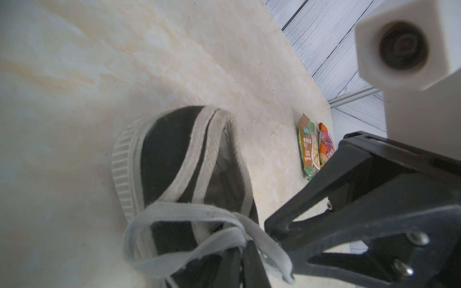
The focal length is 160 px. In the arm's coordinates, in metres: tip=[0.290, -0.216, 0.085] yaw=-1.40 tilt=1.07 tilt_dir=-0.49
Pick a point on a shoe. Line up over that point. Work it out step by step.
Shoe: pixel (181, 176)
Spot straight below the gripper: (236, 244)
Offset right in the image ≈ -0.039 m
Offset up in the image ≈ 0.033 m
Image right, in the arm's axes = (cos(yaw), sin(yaw)) = (cos(-1.40), sin(-1.40)) = (0.170, -0.985)
Image up, in the arm's axes = (-sin(yaw), cos(yaw)) = (0.985, 0.170)
Move = offset right × image right + offset up × image up = -0.039 × (0.170, -0.985) + 0.033 × (0.985, 0.170) = (0.026, 0.044) m
Goal = tip + move = (0.290, -0.216) + (0.026, 0.044) = (0.316, -0.172) m
Length of the move = √(0.026² + 0.044²) = 0.051 m
Already lined up (within 0.02 m)? 0.051 ≥ 0.02, so no
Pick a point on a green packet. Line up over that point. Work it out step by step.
Green packet: pixel (306, 135)
Spot straight below the gripper: (236, 244)
Offset right in the image ≈ 0.302 m
Offset up in the image ≈ 0.172 m
Image right, in the arm's axes = (cos(yaw), sin(yaw)) = (cos(-1.40), sin(-1.40)) = (0.170, -0.985)
Image up, in the arm's axes = (-sin(yaw), cos(yaw)) = (0.985, 0.170)
Move = offset right × image right + offset up × image up = 0.302 × (0.170, -0.985) + 0.172 × (0.985, 0.170) = (0.221, -0.268) m
Goal = tip + move = (0.290, -0.216) + (0.221, -0.268) = (0.511, -0.484) m
Length of the move = √(0.221² + (-0.268)²) = 0.347 m
Already lined up (within 0.02 m)? 0.347 ≥ 0.02, so no
